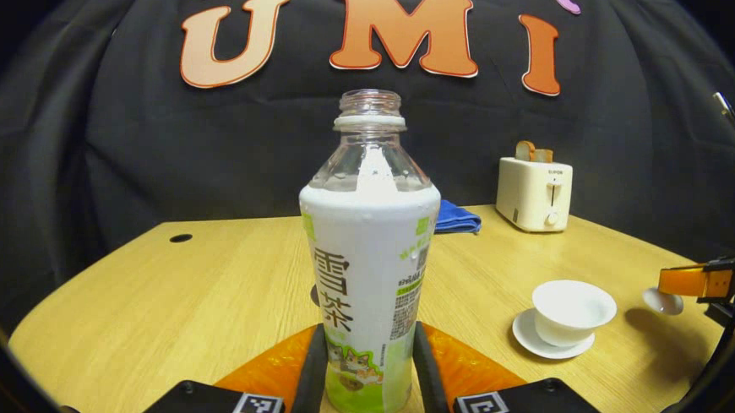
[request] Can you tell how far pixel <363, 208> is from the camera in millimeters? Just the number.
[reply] 92
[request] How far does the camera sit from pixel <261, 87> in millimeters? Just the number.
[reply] 522
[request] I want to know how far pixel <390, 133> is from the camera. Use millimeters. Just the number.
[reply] 108
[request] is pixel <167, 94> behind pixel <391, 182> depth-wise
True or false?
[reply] true
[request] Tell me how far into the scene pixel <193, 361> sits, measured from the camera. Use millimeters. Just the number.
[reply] 177
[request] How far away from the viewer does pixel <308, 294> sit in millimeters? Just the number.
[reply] 321
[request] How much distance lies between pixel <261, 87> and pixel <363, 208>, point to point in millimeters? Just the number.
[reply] 579
